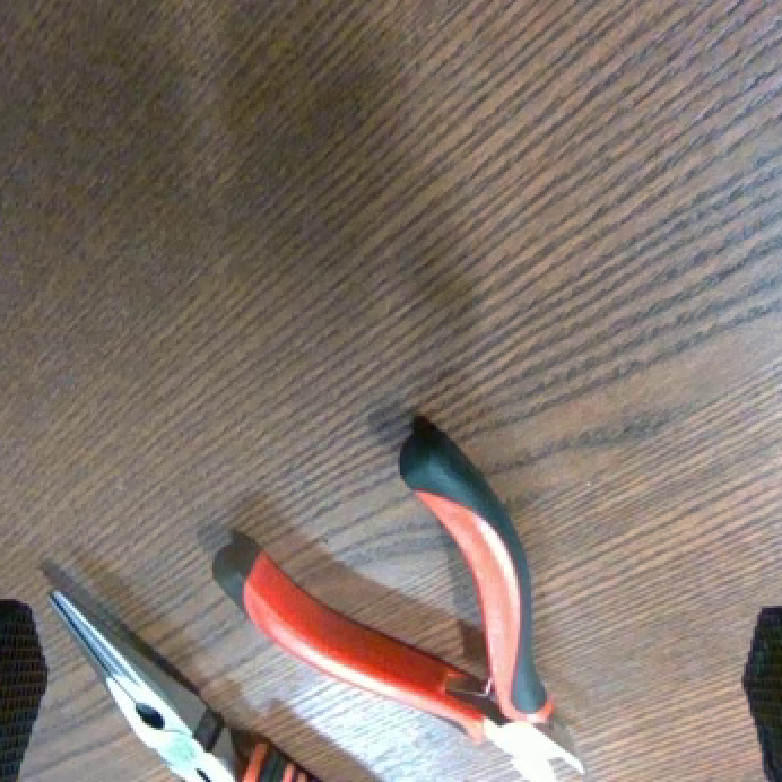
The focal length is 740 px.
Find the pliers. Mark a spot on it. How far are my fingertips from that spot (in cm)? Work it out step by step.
Where the fingertips would meet: pixel (391, 641), depth ≈ 9.5 cm
Pliers: pixel (177, 724), depth ≈ 20.6 cm
Ahead = object depth − fingertip depth = 20.6 − 9.5 = 11.1 cm
Right of the fingertips ≈ -6.1 cm
Down from the fingertips ≈ 6.5 cm
Total distance = √(ahead² + right² + down²) = √(11.1² + (-6.1)² + 6.5²) = 14.2 cm
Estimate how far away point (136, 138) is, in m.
0.144
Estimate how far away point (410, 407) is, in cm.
16.0
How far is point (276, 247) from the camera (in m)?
0.149
